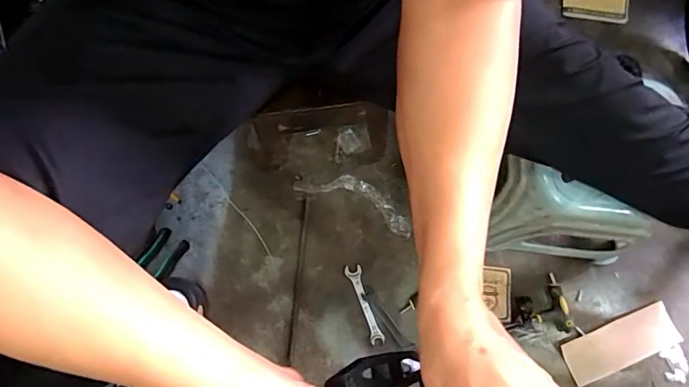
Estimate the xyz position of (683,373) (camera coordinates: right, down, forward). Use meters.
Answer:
(0.578, 0.307, 0.750)

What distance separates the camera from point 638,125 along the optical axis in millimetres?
496

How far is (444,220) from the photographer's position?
0.997 feet

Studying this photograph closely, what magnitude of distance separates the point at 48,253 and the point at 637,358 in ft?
2.906

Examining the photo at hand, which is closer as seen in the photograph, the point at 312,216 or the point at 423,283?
the point at 423,283

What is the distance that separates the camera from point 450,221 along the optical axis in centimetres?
30.1

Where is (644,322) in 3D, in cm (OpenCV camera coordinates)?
(52.3, 22.4, 76.6)

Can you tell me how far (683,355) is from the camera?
0.755 m

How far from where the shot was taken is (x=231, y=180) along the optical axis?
0.823m

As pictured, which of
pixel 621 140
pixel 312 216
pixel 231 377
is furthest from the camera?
pixel 312 216

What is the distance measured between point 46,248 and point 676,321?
936 mm

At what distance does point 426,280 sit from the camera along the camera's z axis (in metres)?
0.297

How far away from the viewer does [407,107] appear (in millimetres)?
339

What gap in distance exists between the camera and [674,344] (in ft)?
2.489

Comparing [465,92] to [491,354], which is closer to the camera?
[491,354]

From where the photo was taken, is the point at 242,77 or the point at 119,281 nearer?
the point at 119,281

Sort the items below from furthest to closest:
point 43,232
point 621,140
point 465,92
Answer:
point 621,140 → point 465,92 → point 43,232

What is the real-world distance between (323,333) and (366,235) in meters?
0.186

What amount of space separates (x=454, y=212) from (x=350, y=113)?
34.2 centimetres

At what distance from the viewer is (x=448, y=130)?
0.315 meters

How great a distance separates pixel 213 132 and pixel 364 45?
0.184 metres

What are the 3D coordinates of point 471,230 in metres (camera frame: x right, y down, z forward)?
(0.088, 0.026, 0.305)

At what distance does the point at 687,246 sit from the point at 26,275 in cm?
99.3
